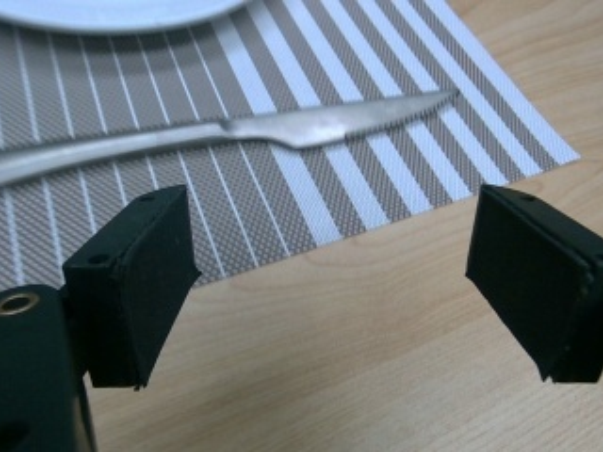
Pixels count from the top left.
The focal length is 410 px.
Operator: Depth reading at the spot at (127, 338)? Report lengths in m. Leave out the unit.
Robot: 0.075
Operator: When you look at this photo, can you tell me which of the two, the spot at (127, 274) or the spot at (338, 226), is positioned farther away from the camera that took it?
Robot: spot at (338, 226)
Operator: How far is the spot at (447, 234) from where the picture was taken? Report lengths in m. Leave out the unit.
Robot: 0.174
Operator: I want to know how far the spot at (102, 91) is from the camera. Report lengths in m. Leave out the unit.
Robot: 0.180
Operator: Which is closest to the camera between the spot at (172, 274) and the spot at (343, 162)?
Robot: spot at (172, 274)
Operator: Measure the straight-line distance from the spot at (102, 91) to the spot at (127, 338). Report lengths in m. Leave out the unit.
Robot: 0.143
